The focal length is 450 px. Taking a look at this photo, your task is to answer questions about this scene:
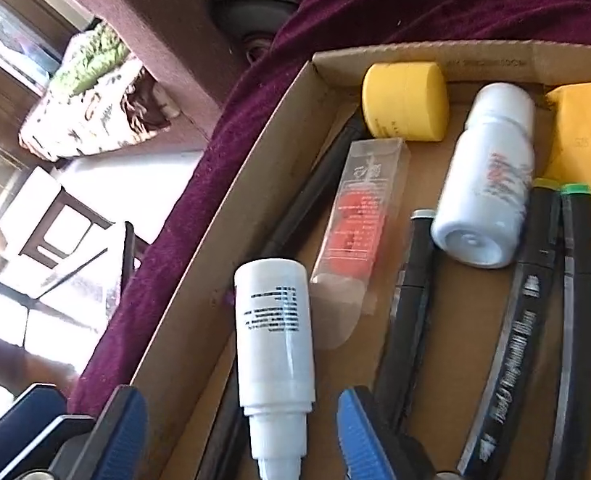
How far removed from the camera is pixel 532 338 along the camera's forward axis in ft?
0.416

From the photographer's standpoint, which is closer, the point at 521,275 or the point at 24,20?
the point at 521,275

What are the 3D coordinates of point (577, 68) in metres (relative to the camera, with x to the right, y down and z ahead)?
(0.126, -0.078, 0.159)

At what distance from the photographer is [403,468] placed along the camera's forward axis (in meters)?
0.079

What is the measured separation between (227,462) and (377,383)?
0.071 meters

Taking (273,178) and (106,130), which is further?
(106,130)

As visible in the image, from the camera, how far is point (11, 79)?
91.36 inches

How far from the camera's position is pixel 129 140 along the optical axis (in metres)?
1.617

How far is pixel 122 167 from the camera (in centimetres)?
198.3

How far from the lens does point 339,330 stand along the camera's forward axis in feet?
0.585

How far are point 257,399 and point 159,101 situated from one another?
1397 millimetres

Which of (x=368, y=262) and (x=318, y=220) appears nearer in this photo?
(x=368, y=262)

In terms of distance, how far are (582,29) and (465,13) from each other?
0.081m

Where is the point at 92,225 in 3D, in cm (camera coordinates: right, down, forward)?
(-65.5, -5.8, 134.9)

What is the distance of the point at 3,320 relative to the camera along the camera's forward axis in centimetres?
202.4

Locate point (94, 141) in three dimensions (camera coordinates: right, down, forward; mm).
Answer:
(-868, -451, 1798)

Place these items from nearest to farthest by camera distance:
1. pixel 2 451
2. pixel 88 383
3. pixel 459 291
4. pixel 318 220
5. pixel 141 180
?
pixel 2 451
pixel 459 291
pixel 318 220
pixel 88 383
pixel 141 180

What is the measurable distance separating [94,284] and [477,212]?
823 mm

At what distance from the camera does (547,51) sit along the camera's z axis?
0.163m

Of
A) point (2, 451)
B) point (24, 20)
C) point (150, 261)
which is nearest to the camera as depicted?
point (2, 451)

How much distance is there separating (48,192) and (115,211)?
22.42 inches

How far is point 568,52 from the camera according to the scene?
15.7 cm

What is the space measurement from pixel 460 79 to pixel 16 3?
3146 mm
